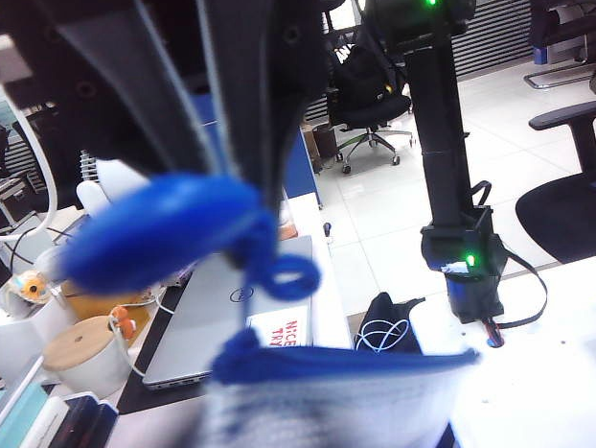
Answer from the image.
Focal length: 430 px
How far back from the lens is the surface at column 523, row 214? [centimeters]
Roughly 122.8 cm.
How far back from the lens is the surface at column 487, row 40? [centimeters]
Roughly 401.5 cm.
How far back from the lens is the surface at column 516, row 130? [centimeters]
Roughly 306.0 cm.
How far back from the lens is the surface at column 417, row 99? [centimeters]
Roughly 43.2 cm.
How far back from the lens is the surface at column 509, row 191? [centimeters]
Roughly 234.2 cm.
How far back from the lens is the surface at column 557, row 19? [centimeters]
Roughly 343.2 cm.
